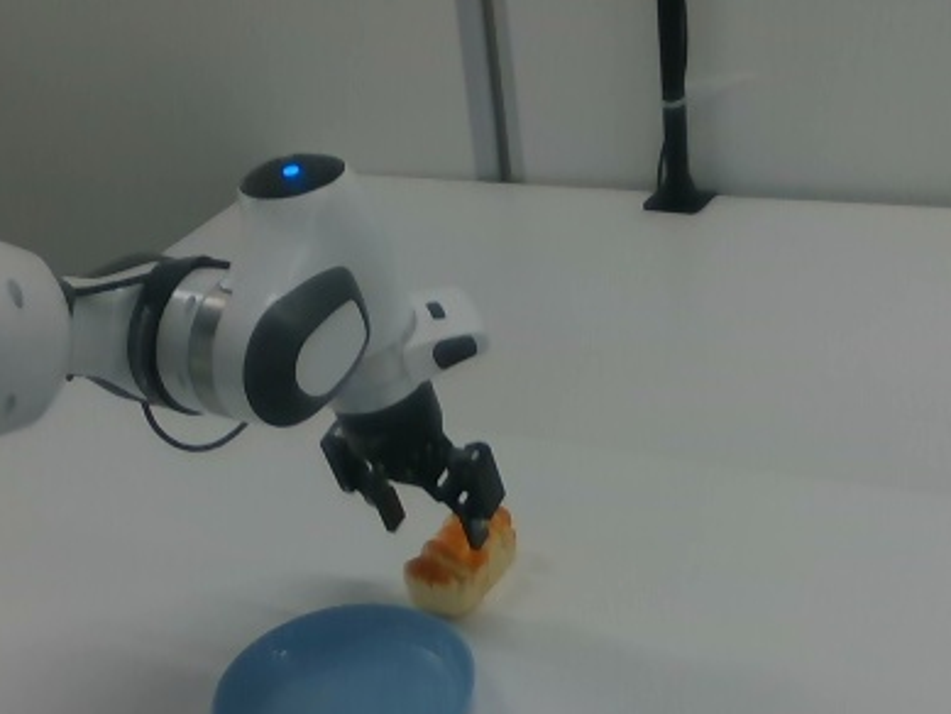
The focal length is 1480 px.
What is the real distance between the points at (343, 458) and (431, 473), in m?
0.08
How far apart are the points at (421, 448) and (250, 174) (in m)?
0.25
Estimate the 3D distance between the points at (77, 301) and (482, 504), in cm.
34.3
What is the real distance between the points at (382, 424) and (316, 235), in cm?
17.1
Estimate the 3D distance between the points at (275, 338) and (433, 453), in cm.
22.0
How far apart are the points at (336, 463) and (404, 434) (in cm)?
11.0
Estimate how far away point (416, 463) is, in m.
1.11
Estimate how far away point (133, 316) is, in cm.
95.3
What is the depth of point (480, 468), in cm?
109.7
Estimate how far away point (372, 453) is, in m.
1.08
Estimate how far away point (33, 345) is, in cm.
73.6
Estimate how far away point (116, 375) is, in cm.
96.7
